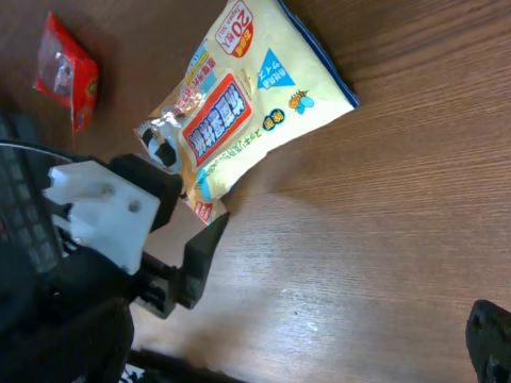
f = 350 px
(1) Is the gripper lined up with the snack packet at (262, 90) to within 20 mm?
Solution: No.
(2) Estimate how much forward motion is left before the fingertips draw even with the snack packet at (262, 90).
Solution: 204 mm.
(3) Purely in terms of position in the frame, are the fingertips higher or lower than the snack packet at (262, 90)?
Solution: Lower.
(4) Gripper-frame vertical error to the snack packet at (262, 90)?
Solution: 30 mm up.
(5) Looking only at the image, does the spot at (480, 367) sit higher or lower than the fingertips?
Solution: Lower.
